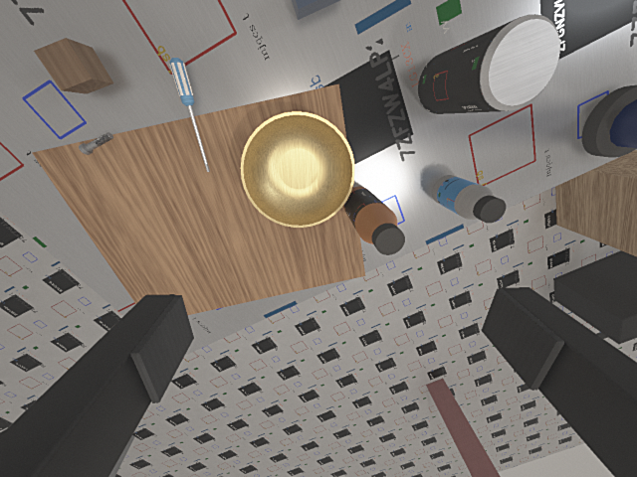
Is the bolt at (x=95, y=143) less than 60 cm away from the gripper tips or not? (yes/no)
yes
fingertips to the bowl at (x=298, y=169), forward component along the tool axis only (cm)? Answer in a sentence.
To be level with the bowl at (x=298, y=169), the gripper must still advance 27.6 cm.
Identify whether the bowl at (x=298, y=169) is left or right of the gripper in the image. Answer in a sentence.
From the hand's current position, the bowl at (x=298, y=169) is to the left.
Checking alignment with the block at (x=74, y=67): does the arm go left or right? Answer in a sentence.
To bring the tool in line with the block at (x=74, y=67), nudge it left.
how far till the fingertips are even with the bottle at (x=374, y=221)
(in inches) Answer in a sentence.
Along where the gripper points, the separation between its tips and the bottle at (x=374, y=221) is 6.9 in.
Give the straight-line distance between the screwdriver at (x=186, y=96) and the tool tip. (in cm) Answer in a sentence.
The distance separating the screwdriver at (x=186, y=96) from the fingertips is 30.9 cm.
